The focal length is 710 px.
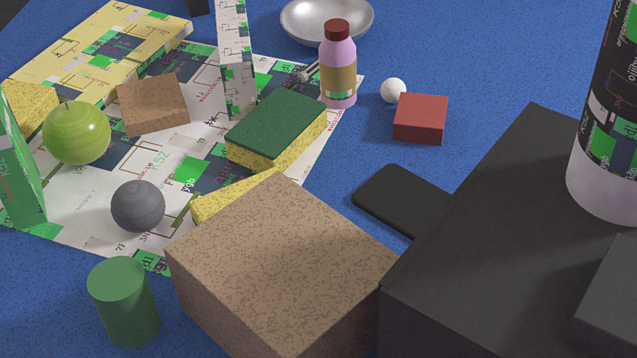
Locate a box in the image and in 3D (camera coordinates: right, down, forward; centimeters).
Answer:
(235,58), at (-9.7, -14.2, 84.0)

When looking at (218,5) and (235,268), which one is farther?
(218,5)

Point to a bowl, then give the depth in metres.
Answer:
(320, 11), 1.052 metres

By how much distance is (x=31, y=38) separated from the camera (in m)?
1.053

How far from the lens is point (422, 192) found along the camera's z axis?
0.782 metres

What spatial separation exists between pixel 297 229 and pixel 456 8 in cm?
56.3

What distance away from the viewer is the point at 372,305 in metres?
0.602

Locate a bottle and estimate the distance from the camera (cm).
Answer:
[338, 65], 85.4 cm

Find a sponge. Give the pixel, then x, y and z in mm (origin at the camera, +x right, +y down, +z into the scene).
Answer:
(276, 131), at (-48, -55, 820)

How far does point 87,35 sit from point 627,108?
0.813m

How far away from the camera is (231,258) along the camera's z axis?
0.619m

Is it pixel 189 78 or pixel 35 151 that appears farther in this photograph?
pixel 189 78

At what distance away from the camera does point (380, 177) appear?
31.57 inches

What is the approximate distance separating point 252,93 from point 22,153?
0.270 m

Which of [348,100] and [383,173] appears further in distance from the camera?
[348,100]

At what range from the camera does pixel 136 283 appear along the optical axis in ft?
2.055

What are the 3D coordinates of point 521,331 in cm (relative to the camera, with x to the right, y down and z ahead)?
(11.6, 8.7, 40.9)

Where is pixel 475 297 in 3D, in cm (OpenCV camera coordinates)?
(9.4, 7.1, 42.7)

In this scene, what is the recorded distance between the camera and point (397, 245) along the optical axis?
74.1cm

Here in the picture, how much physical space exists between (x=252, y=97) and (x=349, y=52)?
5.12 inches

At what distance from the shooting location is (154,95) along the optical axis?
2.970 feet
